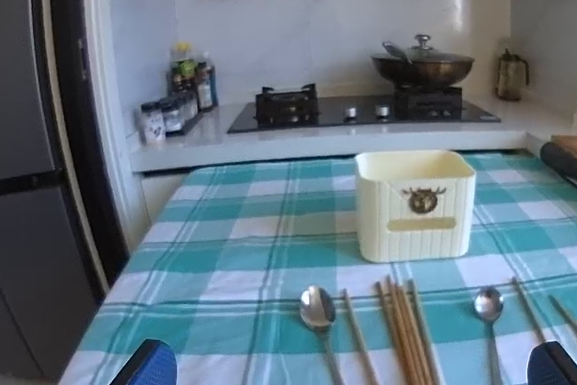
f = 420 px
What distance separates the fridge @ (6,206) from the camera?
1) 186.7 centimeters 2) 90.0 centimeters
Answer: 2
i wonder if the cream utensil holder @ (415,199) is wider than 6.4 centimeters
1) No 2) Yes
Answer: 2
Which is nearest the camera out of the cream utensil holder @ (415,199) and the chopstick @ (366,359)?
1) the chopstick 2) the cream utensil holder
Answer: 1
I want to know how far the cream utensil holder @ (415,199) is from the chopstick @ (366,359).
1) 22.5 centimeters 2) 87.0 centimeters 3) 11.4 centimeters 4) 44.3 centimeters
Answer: 1
